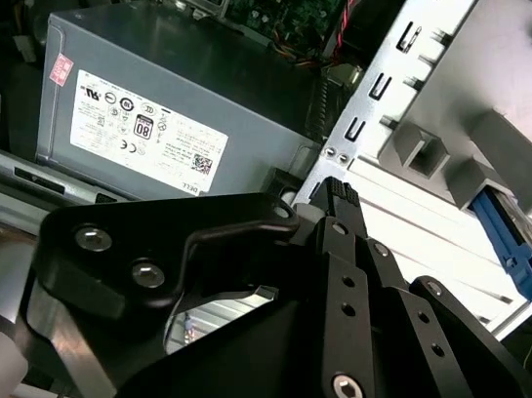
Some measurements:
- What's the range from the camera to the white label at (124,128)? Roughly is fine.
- 20 centimetres
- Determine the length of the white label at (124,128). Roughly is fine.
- 8 centimetres
